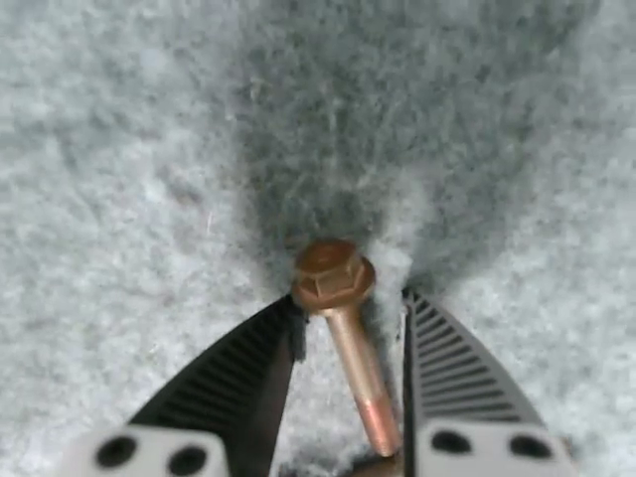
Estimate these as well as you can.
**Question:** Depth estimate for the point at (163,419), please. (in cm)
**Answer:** Looks like 8.2 centimeters.

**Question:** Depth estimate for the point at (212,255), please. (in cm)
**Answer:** Looks like 11.5 centimeters.

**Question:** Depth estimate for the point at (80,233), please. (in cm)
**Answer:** Looks like 11.1 centimeters.

